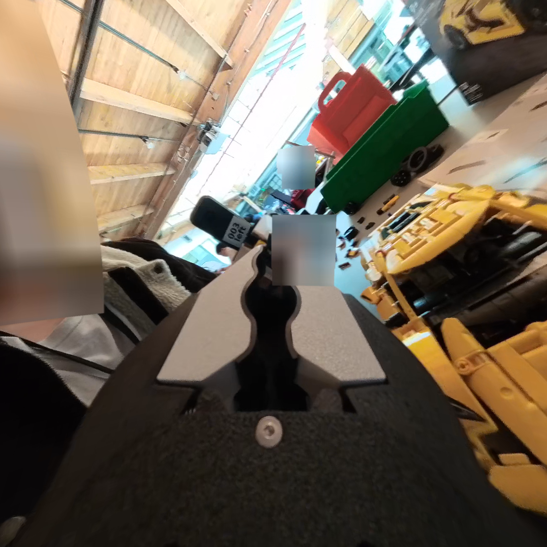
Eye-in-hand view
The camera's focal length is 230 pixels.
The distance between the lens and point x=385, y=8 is 405.1 cm.
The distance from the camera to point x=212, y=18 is 358.7 cm.
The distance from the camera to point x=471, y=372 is 10.5 cm.
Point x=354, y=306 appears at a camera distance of 8.9 cm.
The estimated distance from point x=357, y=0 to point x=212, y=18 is 303.2 cm.
